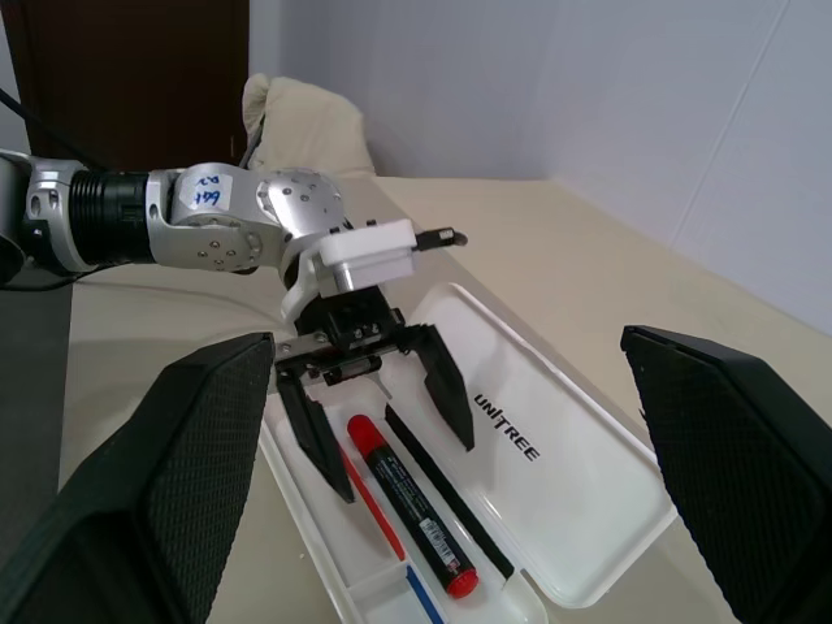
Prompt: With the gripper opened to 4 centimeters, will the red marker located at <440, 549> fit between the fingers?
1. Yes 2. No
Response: 1

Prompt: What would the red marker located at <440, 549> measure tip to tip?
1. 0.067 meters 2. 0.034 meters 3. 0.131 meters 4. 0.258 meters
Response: 3

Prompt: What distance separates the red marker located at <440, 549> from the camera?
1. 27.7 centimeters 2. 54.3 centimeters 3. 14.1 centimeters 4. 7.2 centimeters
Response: 1

